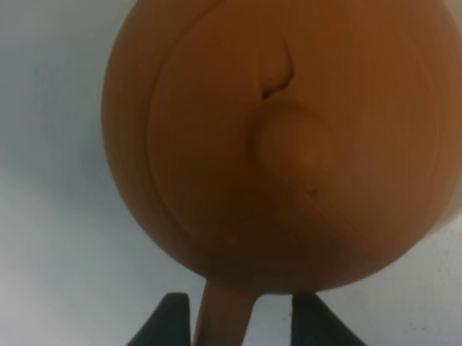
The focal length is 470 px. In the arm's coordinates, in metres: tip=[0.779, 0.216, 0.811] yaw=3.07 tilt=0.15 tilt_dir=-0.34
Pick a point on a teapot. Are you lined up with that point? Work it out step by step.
Teapot: at (291, 138)
Going straight down, the gripper lands at: (264, 214)
Offset right in the picture ≈ 0.011 m
Offset up in the picture ≈ 0.049 m
Picture right, in the arm's axes = (cos(yaw), sin(yaw)) = (cos(3.07), sin(3.07)) = (-0.997, 0.072)
Picture up, in the arm's axes = (-sin(yaw), cos(yaw)) = (-0.072, -0.997)
Move = offset right × picture right + offset up × picture up = 0.011 × (-0.997, 0.072) + 0.049 × (-0.072, -0.997) = (-0.014, -0.048) m
Target = tip + move = (0.779, 0.216) + (-0.014, -0.048) = (0.765, 0.168) m
Length of the move = √((-0.014)² + (-0.048)²) = 0.050 m
Lined up (within 0.02 m)? 0.050 ≥ 0.02, so no
